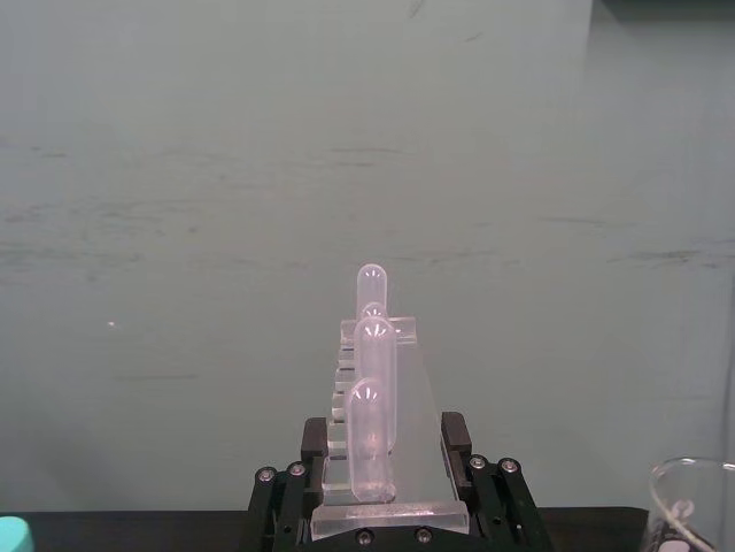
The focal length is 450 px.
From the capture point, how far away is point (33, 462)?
0.70m

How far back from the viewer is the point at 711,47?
544mm

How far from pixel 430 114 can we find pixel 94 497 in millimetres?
781

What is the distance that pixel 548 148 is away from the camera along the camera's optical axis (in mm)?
569

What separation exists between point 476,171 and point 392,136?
11.6 centimetres

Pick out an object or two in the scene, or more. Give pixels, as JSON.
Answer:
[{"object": "test tubes", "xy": [373, 381]}]

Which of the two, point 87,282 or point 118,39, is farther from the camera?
point 87,282

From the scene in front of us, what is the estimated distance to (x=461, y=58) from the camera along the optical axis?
1.753 ft

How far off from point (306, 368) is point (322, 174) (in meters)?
0.28

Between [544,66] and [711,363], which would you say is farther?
[711,363]

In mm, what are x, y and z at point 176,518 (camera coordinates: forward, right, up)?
(390, -165, -210)

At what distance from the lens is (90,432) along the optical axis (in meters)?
0.69

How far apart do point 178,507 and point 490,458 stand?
52.3 cm

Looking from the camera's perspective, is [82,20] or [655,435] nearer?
[82,20]

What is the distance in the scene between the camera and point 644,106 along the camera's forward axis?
0.56m

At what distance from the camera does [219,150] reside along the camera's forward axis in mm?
557

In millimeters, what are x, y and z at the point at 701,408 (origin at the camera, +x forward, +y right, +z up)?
(706, 529, -208)

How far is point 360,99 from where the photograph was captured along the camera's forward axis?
543mm
